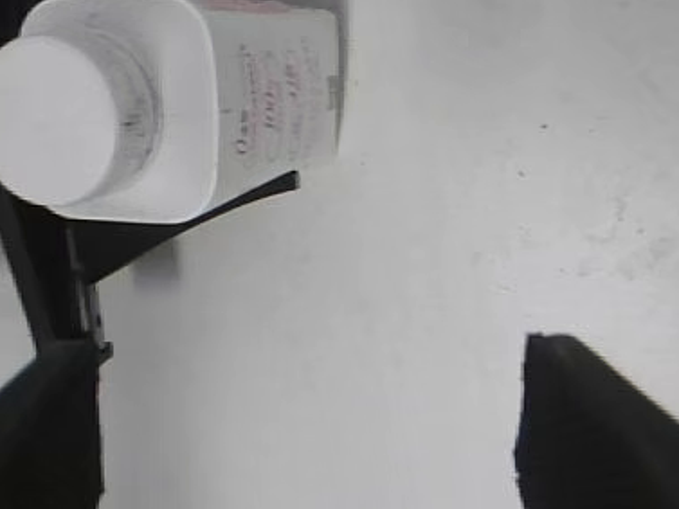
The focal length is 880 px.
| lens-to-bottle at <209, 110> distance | 8 inches |
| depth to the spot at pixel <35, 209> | 11 inches |
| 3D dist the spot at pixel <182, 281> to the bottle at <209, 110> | 5 inches |
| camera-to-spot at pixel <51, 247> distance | 11 inches |
